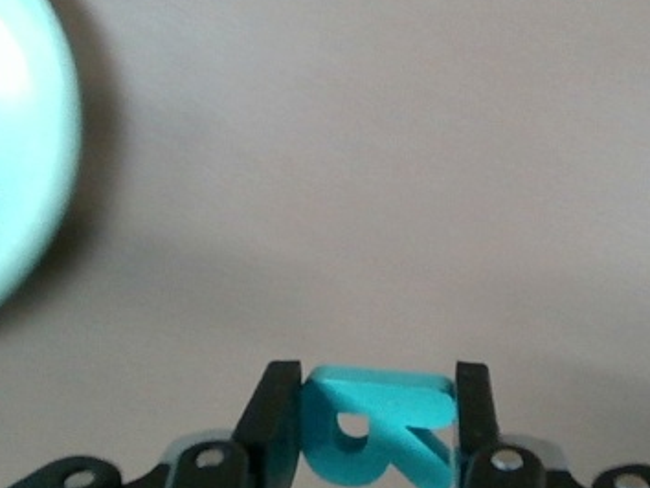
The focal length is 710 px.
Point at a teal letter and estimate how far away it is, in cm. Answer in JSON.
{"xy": [377, 432], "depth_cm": 14.3}
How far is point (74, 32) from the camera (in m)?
0.32
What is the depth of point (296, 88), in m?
0.32
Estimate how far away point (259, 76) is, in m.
0.32
